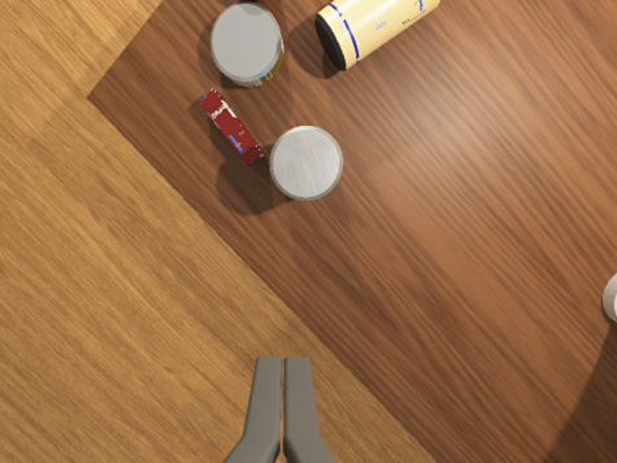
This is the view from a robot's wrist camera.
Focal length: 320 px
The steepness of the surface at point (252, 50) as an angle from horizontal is 0°.
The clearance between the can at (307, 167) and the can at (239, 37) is 8 centimetres.
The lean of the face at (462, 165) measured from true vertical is 90°.
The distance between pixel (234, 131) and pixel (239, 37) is 10 centimetres.
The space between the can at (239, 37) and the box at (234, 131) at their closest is 2 centimetres.
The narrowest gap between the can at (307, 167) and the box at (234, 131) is 2 centimetres.
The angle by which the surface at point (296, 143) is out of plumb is 90°.
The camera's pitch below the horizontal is 78°.
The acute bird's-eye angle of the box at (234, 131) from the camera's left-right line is 53°.
